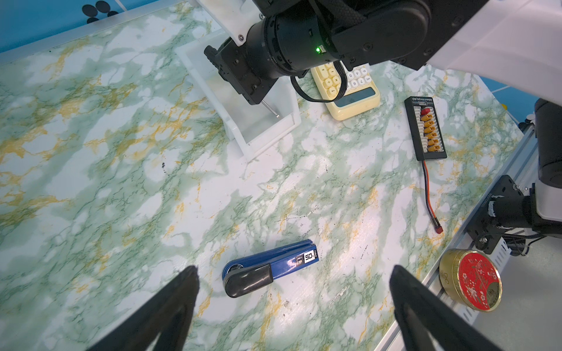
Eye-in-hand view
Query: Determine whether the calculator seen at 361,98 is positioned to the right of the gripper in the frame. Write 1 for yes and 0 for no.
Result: 1
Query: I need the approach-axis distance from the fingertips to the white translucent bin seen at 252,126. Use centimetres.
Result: 30.0 cm
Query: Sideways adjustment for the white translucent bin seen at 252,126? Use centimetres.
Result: 6.8 cm left
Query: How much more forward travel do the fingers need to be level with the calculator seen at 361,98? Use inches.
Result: 14.5 in
